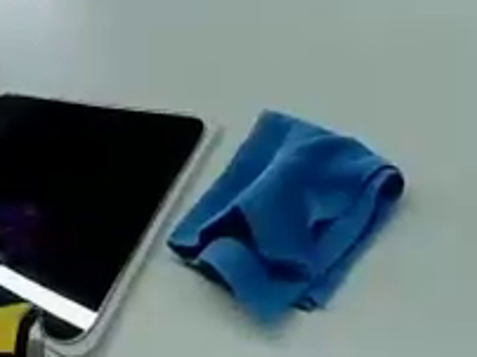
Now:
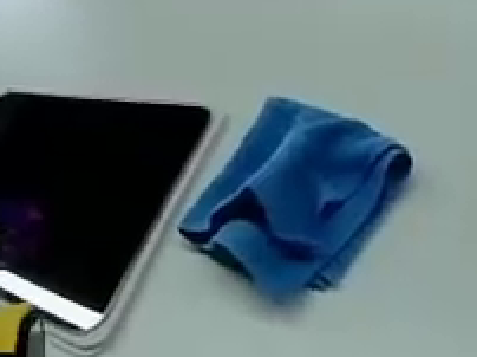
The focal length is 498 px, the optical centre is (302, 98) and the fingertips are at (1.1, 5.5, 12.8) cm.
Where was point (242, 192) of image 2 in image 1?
[230, 210]
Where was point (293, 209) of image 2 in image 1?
[282, 228]
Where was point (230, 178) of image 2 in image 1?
[219, 194]
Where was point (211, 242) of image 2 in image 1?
[198, 258]
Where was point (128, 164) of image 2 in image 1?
[122, 169]
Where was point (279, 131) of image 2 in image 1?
[271, 147]
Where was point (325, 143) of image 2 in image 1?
[318, 161]
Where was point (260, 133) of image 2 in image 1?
[252, 149]
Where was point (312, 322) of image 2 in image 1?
[299, 341]
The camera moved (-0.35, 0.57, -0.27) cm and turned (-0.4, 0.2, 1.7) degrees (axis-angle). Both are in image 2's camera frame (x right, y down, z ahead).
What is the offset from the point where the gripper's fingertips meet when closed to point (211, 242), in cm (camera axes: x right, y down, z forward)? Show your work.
Same point in image 1: (198, 258)
Lens distortion: too large to triangulate
Depth ~ 21.7 cm
Right of the camera ~ -4.1 cm
Down from the camera ~ 6.5 cm
Offset = (right, down, depth) - fingertips = (-4.1, 6.5, 21.7) - (1.1, 5.5, 12.8) = (-5.2, 1.0, 8.9) cm
Between the fingers? no
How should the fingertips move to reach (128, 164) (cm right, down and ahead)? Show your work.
Same point in image 1: (122, 169)
Lens distortion: too large to triangulate
Depth ~ 27.8 cm
Right of the camera ~ -10.2 cm
Down from the camera ~ 3.9 cm
Offset = (right, down, depth) - fingertips = (-10.2, 3.9, 27.8) - (1.1, 5.5, 12.8) = (-11.3, -1.6, 15.0) cm
Between the fingers? no
